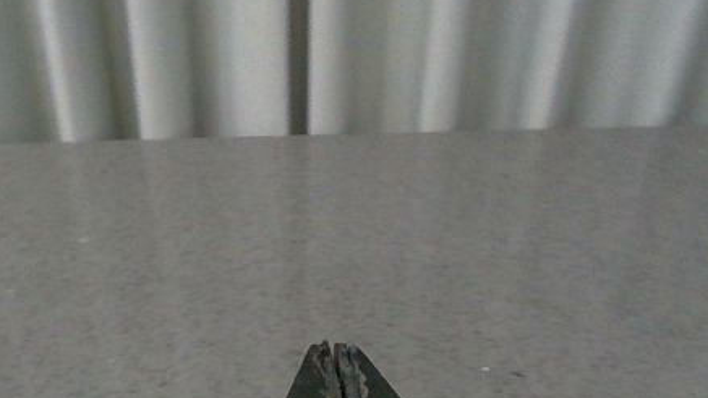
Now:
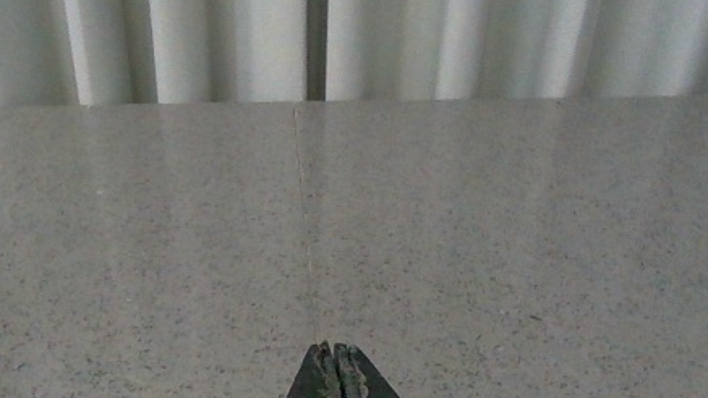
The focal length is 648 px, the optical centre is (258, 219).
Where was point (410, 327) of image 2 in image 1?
[395, 387]
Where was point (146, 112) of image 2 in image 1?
[129, 149]
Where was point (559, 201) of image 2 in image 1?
[542, 244]
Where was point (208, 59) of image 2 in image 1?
[190, 92]
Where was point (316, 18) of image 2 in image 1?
[298, 52]
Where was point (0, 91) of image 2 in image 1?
out of view
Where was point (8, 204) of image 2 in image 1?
out of view
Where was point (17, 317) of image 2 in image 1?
out of view
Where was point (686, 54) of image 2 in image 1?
[664, 84]
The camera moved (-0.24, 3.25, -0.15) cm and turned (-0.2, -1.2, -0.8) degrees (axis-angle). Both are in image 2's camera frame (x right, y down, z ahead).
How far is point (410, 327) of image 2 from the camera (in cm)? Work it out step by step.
In image 1: (395, 387)
Lens distortion: small
Without the rotation = (395, 387) rotated by (0.2, 1.2, 0.8) degrees = (407, 387)
Disparity in y = 387 - 327 = 60 px
Pixels from centre = 387 - 219 = 168 px
Depth = (focal length * move down - pixels from centre * move ahead) / disparity = (648 * 3.25 - 168 * (-0.15)) / 60 = (2106 - (-25.2)) / 60 = 2131.2 / 60 = 35.5 cm
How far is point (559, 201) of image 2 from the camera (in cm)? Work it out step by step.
In image 1: (542, 244)
Lens distortion: small
Without the rotation = (542, 244) rotated by (0.2, 1.2, 0.8) degrees = (558, 246)
Disparity in y = 246 - 201 = 45 px
Pixels from centre = 246 - 219 = 27 px
Depth = (focal length * move down - pixels from centre * move ahead) / disparity = (648 * 3.25 - 27 * (-0.15)) / 45 = (2106 - (-4.05)) / 45 = 2110.05 / 45 = 46.9 cm
